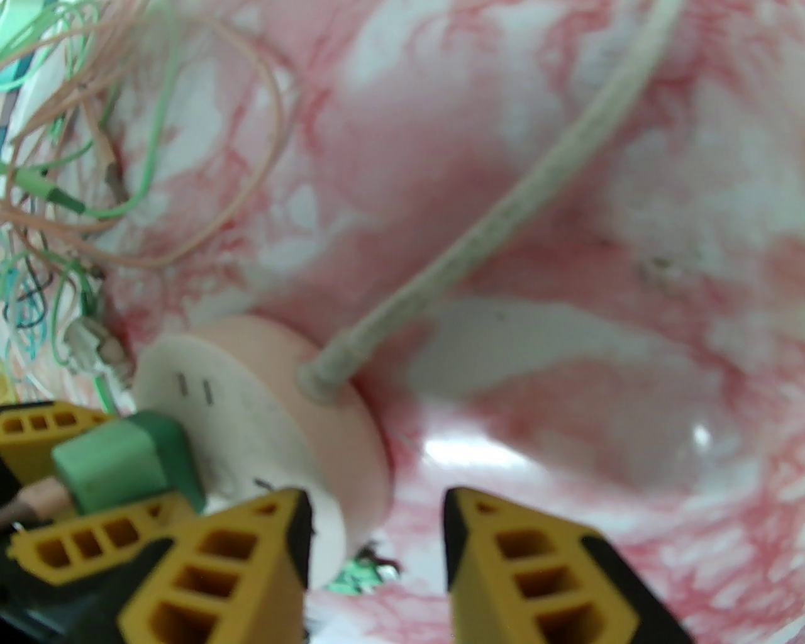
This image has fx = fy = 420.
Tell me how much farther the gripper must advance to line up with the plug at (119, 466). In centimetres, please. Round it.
about 1 cm
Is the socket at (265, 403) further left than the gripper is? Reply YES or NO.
YES
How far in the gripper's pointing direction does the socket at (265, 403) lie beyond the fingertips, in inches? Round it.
about 1 in
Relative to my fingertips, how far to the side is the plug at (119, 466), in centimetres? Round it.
8 cm left
